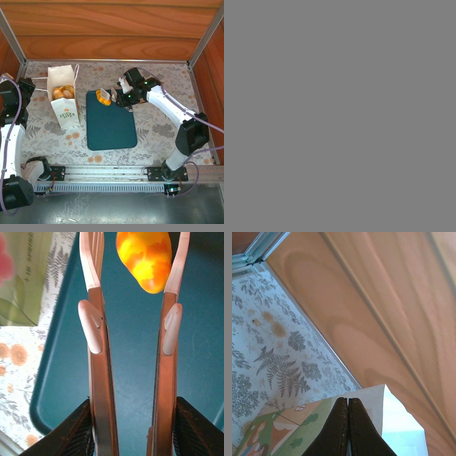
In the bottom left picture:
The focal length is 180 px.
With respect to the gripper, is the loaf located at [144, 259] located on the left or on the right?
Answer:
right
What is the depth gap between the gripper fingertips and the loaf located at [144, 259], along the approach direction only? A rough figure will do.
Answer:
around 6 in
